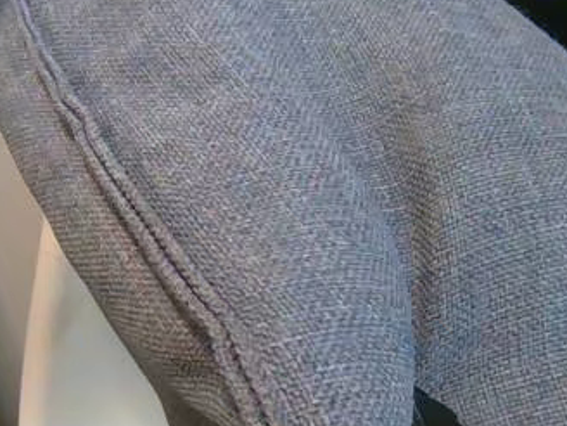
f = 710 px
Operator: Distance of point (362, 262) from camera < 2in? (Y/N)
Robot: N
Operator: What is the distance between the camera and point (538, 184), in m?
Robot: 0.128m
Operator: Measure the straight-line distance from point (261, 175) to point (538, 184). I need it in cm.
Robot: 5.6cm
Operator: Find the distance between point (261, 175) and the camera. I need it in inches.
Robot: 3.9in
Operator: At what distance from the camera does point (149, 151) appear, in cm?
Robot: 10.7cm
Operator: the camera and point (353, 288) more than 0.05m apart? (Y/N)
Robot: Y
